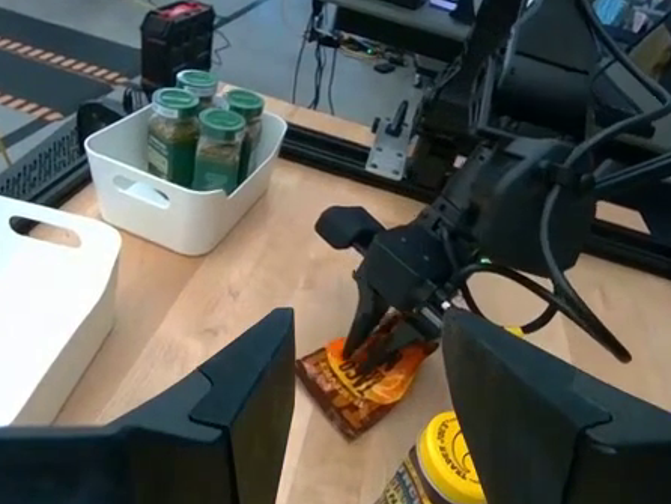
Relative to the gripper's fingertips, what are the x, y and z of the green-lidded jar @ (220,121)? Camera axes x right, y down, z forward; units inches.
-4.2, -5.7, 14.0
